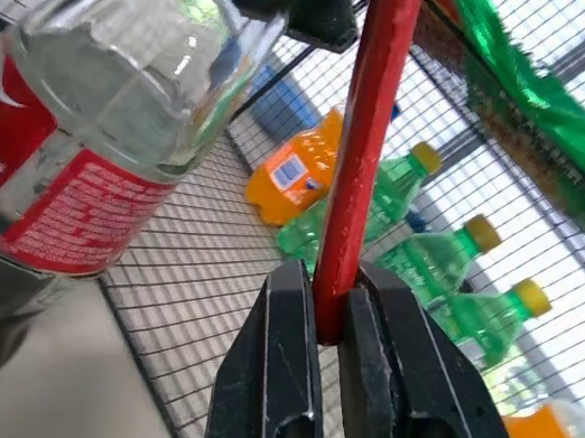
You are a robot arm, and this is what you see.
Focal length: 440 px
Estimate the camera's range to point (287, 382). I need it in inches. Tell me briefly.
About 2.4 inches from the camera.
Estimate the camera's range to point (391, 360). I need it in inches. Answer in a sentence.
It's roughly 2.7 inches from the lens.
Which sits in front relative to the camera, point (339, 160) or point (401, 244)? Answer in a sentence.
It looks like point (339, 160) is nearer.
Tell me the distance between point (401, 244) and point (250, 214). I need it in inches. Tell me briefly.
~5.7 inches
